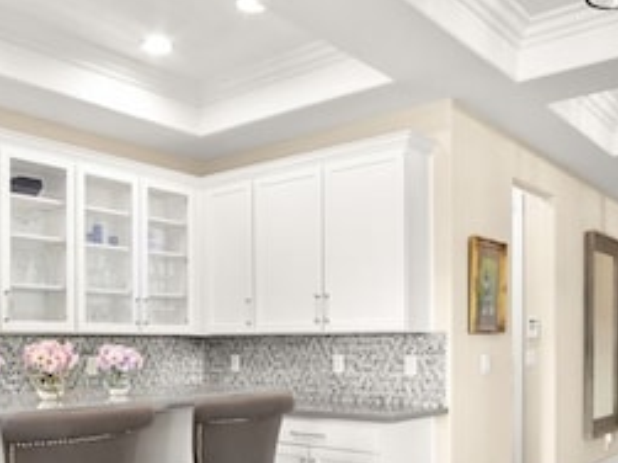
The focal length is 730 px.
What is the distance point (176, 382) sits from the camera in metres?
5.30

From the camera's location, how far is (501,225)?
16.4ft

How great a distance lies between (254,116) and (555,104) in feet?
5.90

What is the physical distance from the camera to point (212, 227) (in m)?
5.16

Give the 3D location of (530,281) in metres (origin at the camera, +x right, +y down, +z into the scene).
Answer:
(1.72, 0.42, 5.88)

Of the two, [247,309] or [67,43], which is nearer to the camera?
[67,43]

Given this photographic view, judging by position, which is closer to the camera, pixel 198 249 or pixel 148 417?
pixel 148 417

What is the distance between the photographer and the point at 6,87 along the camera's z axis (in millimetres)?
3951

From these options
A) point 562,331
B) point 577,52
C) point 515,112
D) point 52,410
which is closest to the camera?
point 52,410

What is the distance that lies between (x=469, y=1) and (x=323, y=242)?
62.1 inches

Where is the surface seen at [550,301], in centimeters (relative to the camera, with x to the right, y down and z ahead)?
(184, 56, 574)

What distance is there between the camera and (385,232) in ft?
14.1

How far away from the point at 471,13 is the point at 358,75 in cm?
72

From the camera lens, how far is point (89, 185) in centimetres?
463

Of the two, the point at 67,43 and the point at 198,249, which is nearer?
the point at 67,43

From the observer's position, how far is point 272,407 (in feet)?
8.62

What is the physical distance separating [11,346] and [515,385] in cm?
378

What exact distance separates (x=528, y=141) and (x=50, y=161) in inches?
125

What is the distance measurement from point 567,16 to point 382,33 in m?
1.06

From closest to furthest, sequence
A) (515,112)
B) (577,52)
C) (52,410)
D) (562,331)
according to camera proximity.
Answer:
(52,410) < (577,52) < (515,112) < (562,331)

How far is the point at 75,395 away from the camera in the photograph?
3.48m

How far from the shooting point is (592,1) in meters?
3.01

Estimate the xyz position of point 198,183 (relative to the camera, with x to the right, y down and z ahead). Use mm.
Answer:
(-798, -322, 5265)
